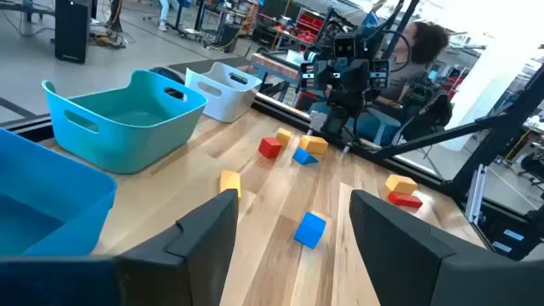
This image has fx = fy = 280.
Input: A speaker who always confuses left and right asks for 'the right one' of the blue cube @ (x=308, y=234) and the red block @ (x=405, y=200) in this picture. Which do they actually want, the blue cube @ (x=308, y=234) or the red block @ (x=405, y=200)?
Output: the blue cube
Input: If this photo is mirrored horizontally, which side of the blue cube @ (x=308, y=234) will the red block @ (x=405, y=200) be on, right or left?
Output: left
